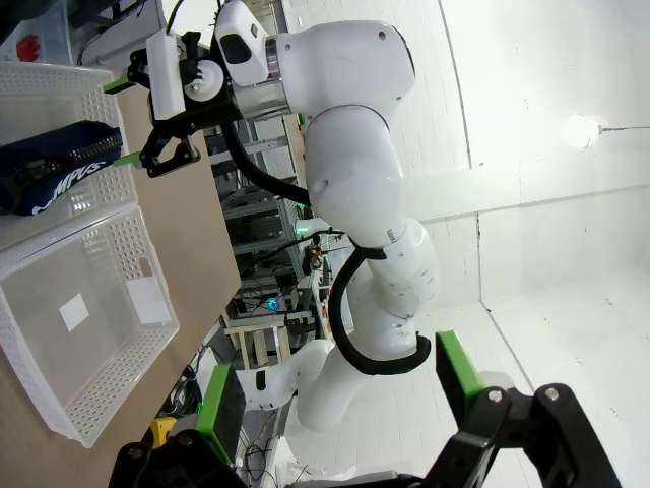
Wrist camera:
distance between the surface at (493, 241) and the surface at (166, 102) (feet) = 12.3
farther from lens, the surface at (515, 71) or the surface at (166, 102) = surface at (515, 71)
the surface at (395, 14) range from camera (feet) = 9.8
range the surface at (478, 173) to the surface at (515, 71) (feet) = 3.7
less depth (the surface at (280, 224) vs the surface at (478, 173)) = surface at (280, 224)
